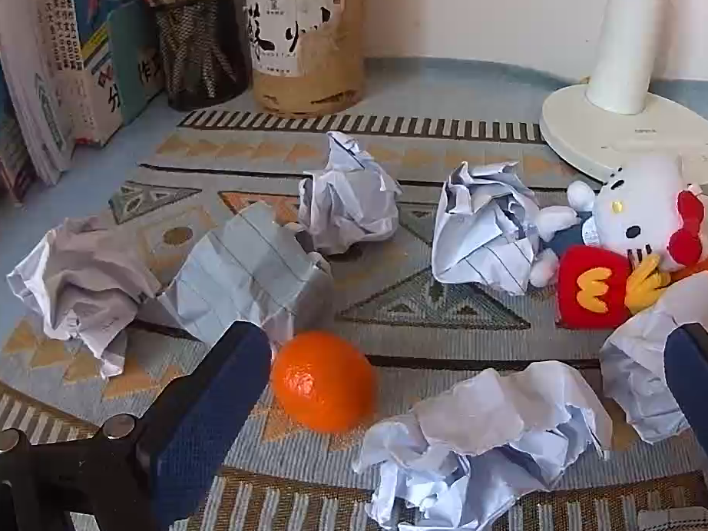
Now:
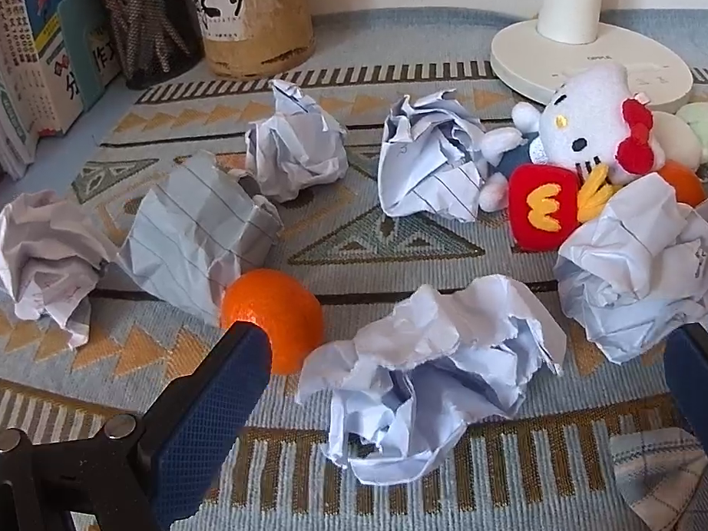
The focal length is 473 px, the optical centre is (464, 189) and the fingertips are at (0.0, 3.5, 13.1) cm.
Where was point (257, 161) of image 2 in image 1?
[311, 214]
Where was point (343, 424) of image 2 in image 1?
[395, 491]
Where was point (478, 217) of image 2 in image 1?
[526, 291]
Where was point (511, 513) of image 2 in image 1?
out of view
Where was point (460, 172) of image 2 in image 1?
[514, 247]
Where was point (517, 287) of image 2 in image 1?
[573, 375]
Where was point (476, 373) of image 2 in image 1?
[527, 453]
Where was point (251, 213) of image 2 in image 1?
[309, 272]
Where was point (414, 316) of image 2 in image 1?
[478, 399]
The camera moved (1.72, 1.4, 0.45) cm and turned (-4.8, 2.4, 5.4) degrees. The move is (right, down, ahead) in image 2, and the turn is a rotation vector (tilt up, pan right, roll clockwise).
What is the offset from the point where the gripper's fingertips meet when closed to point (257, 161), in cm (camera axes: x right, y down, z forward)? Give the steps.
In image 1: (311, 214)
Lens distortion: too large to triangulate
Depth ≈ 20.6 cm
Right of the camera ≈ -9.7 cm
Down from the camera ≈ -1.3 cm
From the fingertips = (right, down, depth) − fingertips = (-9.7, -1.3, 20.6) − (0.0, 3.5, 13.1) = (-9.7, -4.8, 7.5) cm
Would the fingertips close on that exact spot? no
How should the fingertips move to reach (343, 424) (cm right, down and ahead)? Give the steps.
In image 1: (395, 491)
Lens distortion: too large to triangulate
Depth ≈ 12.2 cm
Right of the camera ≈ -3.5 cm
Down from the camera ≈ 6.8 cm
From the fingertips = (right, down, depth) − fingertips = (-3.5, 6.8, 12.2) − (0.0, 3.5, 13.1) = (-3.5, 3.3, -0.9) cm
Would the fingertips close on that exact spot? no
